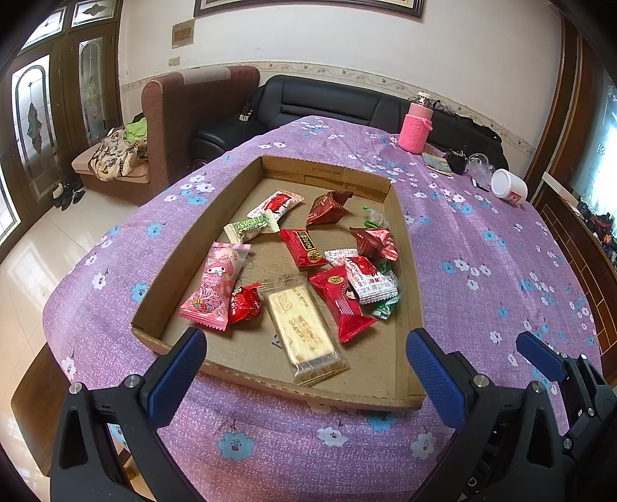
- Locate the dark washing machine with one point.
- no dark washing machine in this image
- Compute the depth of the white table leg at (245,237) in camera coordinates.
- not in view
- Give a pixel on the shallow cardboard tray, and its distance along the optical axis in centimeters.
- (181,247), 18.9 centimetres
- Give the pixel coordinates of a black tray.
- not in this picture
- Find the pink knit-covered bottle. Give the pixel, then the depth in centimeters.
- (415,126), 53.0 centimetres
- Depth of the pink cartoon packet from the viewer?
- 17.6 centimetres
- Please determine whether the spot at pixel (272,392) is closer to the camera than the dark red pyramid packet at (327,207). (yes/no)
- yes
